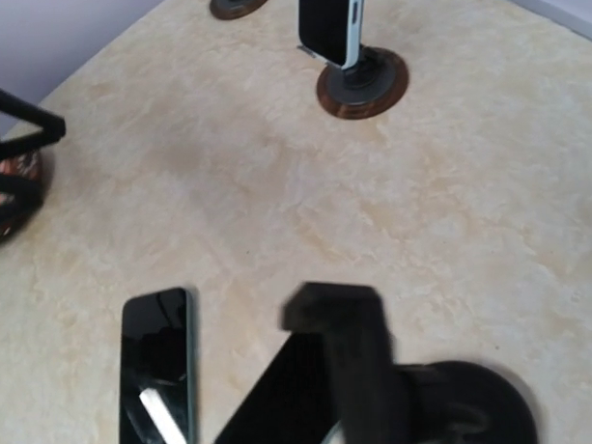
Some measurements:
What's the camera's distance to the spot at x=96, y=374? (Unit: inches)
That's 17 in.
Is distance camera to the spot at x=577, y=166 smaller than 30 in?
yes
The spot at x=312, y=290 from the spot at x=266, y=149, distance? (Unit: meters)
Around 0.36 m, point to point.
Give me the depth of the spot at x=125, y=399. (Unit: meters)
The camera is 0.39 m from the spot at x=125, y=399.
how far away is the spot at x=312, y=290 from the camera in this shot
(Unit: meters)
Maybe 0.14 m.
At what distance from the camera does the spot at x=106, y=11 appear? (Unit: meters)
It's about 0.70 m away.
